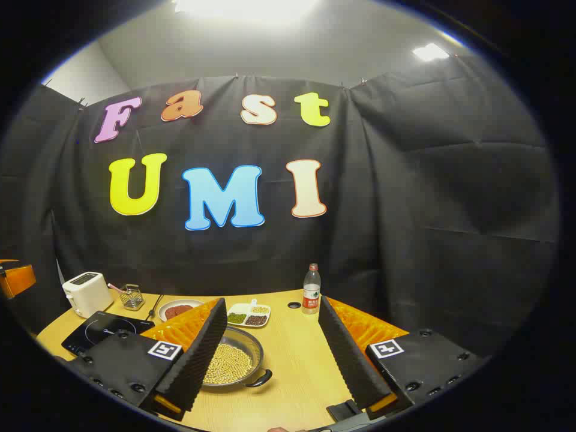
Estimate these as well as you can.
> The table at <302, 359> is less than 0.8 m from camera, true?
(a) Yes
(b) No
a
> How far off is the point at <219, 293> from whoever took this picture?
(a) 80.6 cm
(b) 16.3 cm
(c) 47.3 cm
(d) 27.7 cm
a
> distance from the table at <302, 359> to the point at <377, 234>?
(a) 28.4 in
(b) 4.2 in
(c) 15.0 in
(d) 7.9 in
a
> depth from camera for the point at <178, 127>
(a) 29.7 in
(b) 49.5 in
a
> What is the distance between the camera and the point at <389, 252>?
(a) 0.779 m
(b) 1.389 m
a
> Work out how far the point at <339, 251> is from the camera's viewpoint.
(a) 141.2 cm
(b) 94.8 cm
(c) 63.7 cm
b
